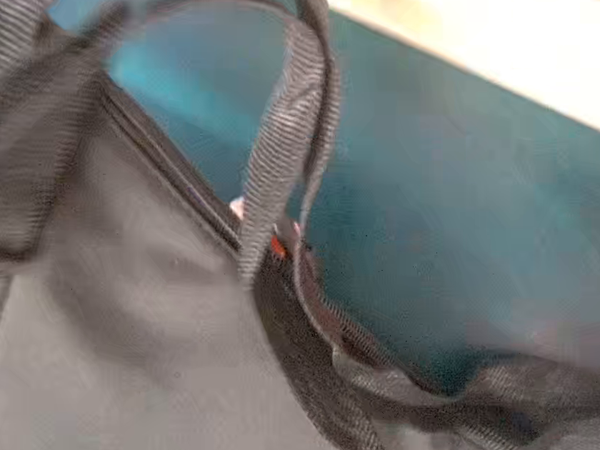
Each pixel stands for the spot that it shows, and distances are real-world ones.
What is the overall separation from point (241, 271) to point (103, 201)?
43 millimetres

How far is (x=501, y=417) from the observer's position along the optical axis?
0.204 m

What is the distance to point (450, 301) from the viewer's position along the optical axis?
21.9 centimetres

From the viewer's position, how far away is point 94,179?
0.435 feet

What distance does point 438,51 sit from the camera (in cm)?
23.8

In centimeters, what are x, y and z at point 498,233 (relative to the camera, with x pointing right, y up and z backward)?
(9.1, -0.4, -22.0)

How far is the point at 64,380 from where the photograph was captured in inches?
6.10

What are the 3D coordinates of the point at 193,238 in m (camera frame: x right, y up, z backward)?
(-0.031, -0.004, -0.139)

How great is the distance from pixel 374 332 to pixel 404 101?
0.343ft

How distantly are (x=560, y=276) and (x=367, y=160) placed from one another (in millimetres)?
100

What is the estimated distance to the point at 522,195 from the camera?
0.722 feet

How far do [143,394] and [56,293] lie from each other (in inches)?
1.72

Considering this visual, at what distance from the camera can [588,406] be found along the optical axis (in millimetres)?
202

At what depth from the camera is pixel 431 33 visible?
238mm

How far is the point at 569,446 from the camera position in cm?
18.7

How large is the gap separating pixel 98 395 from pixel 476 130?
19.1 centimetres

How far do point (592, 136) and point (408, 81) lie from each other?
0.284 feet

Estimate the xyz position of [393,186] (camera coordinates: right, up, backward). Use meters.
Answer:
(0.045, 0.017, -0.231)
